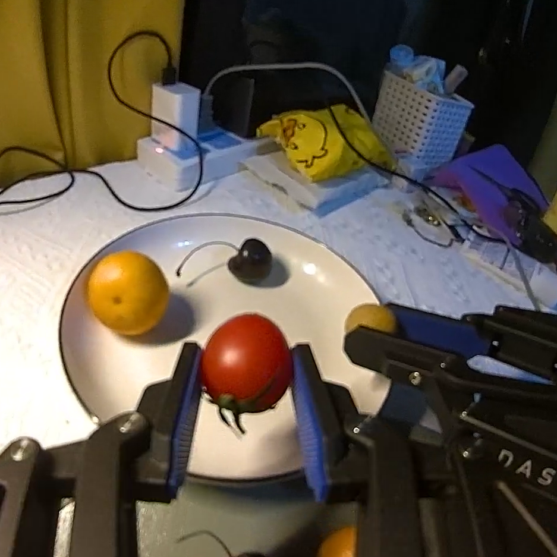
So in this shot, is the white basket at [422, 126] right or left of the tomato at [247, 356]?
right
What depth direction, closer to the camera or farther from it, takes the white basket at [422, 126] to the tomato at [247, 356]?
closer
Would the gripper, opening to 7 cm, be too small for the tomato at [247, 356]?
no
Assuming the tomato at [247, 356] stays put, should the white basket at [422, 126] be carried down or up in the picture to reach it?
down
